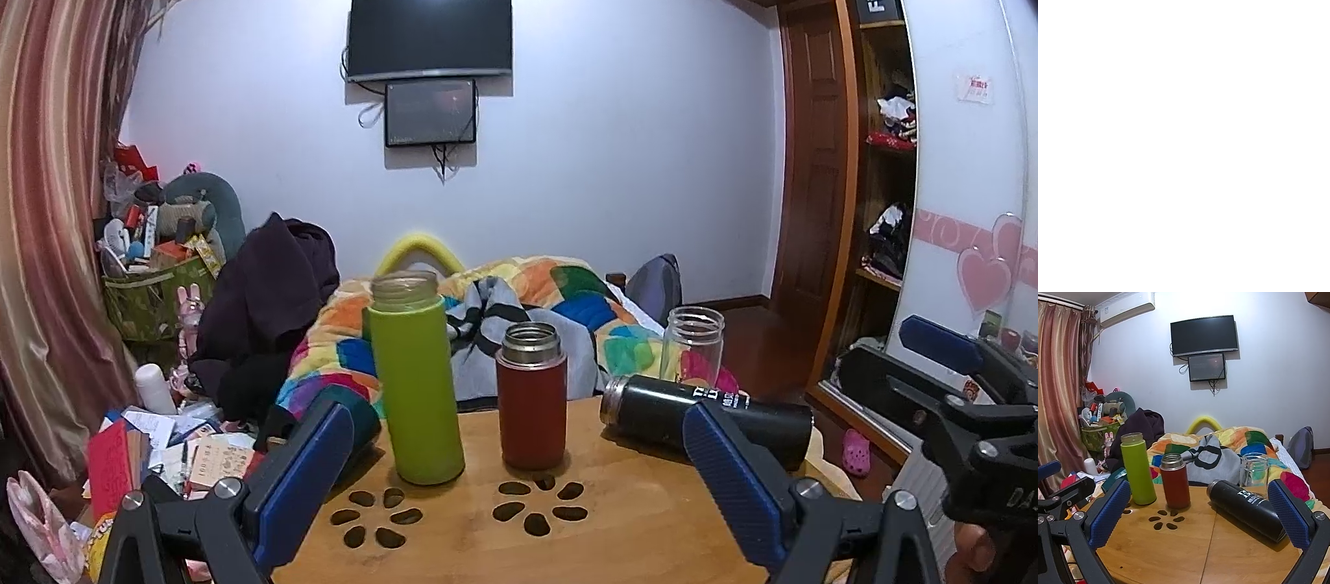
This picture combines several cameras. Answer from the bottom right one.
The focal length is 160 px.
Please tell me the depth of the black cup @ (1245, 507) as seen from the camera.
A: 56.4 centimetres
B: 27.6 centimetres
B: 27.6 centimetres
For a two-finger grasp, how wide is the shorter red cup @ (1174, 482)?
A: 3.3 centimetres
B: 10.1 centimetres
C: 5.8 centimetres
C: 5.8 centimetres
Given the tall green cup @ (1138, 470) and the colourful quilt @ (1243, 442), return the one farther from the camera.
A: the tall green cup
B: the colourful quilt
B: the colourful quilt
